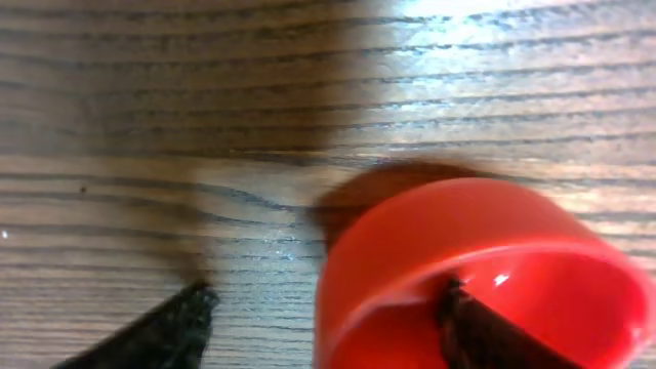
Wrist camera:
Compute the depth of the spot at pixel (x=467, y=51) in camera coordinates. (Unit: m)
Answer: 0.071 metres
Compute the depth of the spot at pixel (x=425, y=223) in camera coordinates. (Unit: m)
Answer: 0.069 metres
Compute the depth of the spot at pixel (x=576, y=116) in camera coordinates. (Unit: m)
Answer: 0.078 metres
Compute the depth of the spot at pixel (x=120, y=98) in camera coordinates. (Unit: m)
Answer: 0.075 metres
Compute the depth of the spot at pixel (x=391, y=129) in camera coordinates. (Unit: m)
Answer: 0.079 metres
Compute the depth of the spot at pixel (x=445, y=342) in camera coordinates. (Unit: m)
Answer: 0.093 metres
